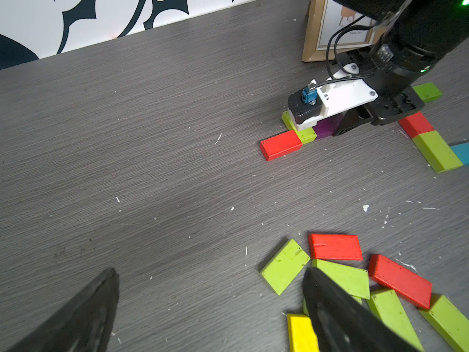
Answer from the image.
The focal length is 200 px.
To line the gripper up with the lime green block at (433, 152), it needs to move thirty-four centimetres right.
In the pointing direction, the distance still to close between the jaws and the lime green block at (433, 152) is twenty-one centimetres.
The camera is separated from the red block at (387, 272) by twenty-four centimetres.
